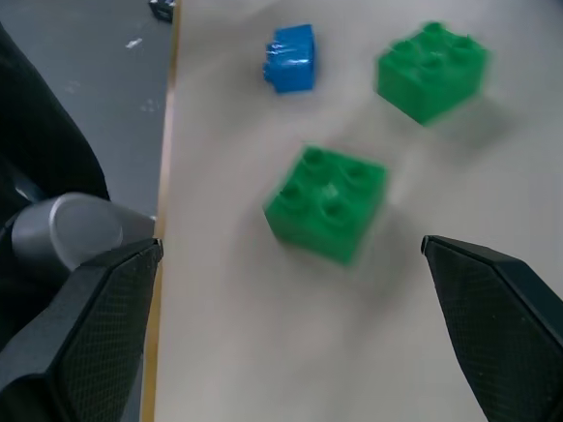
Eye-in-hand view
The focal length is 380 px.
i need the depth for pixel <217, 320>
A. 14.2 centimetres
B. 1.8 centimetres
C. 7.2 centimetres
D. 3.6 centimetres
A
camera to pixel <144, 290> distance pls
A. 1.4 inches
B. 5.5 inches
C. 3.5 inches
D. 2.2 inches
C
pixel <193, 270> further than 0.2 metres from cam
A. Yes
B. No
B
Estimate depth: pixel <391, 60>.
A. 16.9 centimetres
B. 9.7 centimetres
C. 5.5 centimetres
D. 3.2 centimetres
A
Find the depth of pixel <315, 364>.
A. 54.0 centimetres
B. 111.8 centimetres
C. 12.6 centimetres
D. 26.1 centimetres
C
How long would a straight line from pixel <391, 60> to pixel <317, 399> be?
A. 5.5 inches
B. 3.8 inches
A
